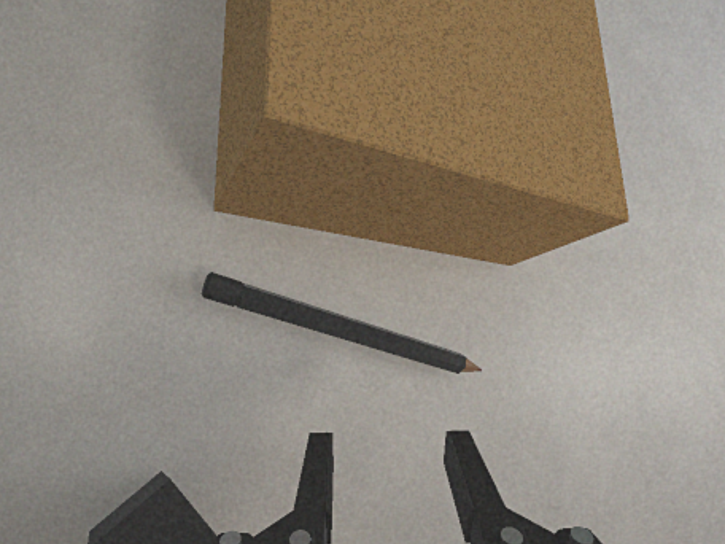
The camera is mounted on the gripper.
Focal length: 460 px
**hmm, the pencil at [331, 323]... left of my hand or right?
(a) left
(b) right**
(a) left

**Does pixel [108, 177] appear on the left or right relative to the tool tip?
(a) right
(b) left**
(b) left

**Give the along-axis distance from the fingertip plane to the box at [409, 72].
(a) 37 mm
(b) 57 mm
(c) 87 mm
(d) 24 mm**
(b) 57 mm

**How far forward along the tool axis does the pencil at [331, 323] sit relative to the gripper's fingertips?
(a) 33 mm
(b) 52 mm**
(b) 52 mm

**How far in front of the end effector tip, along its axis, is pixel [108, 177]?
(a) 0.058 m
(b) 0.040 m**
(a) 0.058 m

